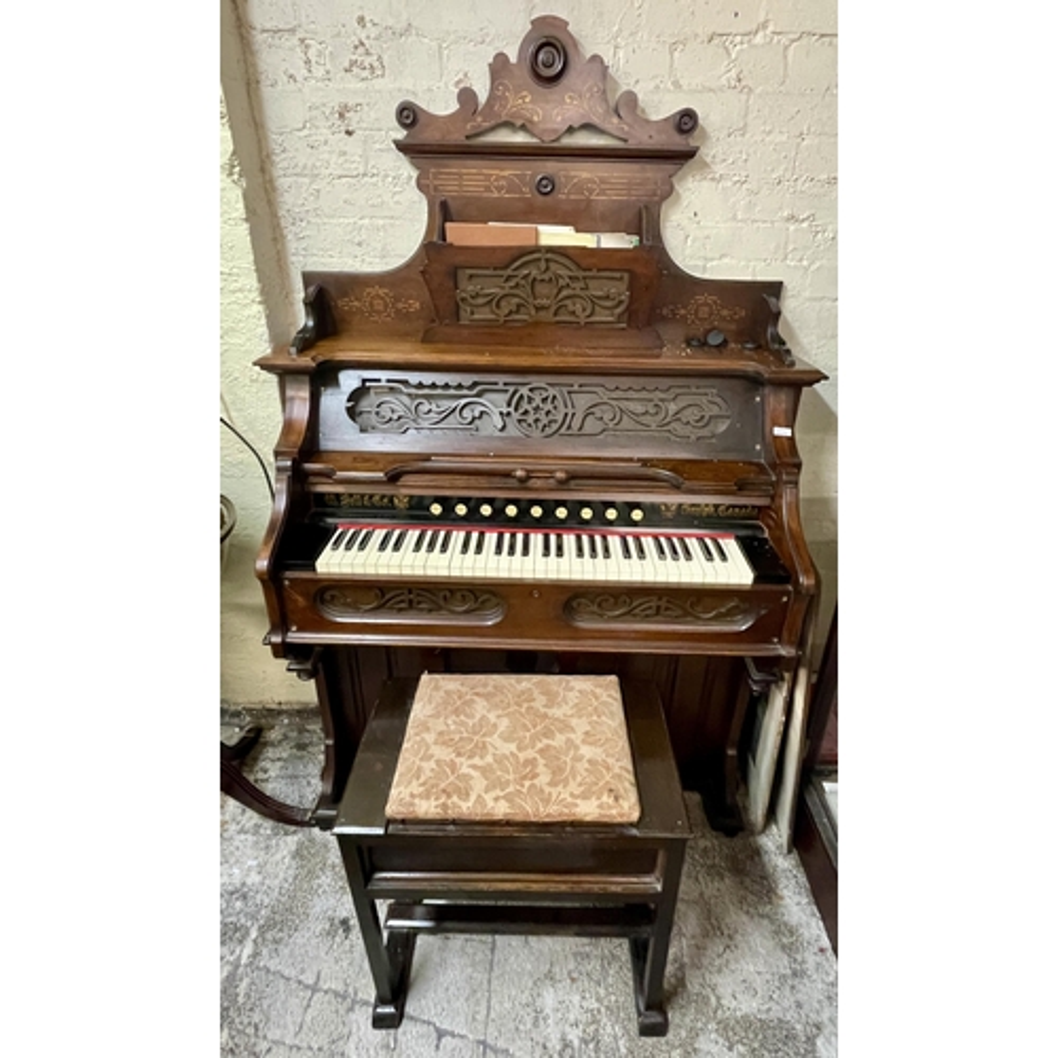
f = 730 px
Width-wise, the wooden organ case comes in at 1.02 meters.
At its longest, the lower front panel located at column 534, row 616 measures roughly 0.93 meters.
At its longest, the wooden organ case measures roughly 1.57 meters.
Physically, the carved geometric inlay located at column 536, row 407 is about 0.76 meters in length.
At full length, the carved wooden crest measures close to 0.60 meters.
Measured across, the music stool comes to 0.59 meters.
